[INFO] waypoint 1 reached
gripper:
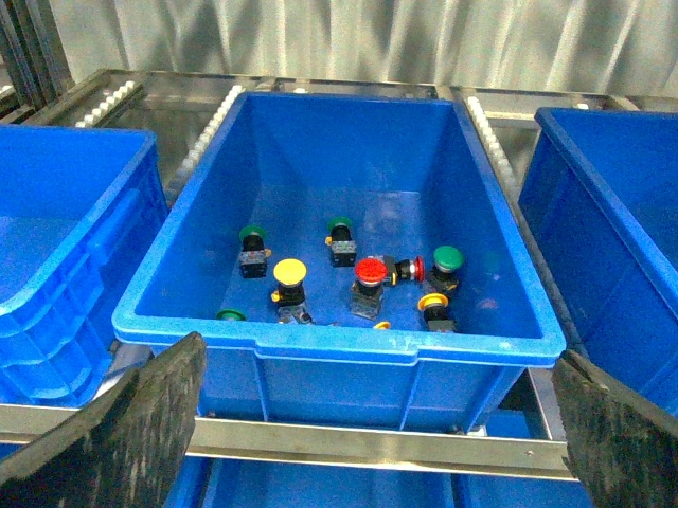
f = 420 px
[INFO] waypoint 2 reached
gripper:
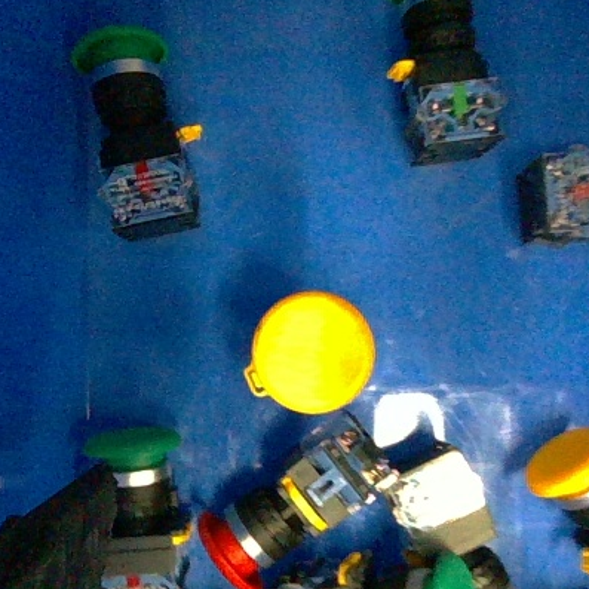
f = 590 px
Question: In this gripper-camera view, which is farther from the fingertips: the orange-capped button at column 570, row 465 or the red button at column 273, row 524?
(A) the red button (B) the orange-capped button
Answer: B

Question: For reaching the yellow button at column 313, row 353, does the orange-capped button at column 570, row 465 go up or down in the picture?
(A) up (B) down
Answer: A

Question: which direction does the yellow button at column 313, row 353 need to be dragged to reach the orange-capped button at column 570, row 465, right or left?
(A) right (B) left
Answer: A

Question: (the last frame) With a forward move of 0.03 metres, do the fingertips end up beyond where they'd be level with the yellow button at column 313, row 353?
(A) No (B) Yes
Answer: A

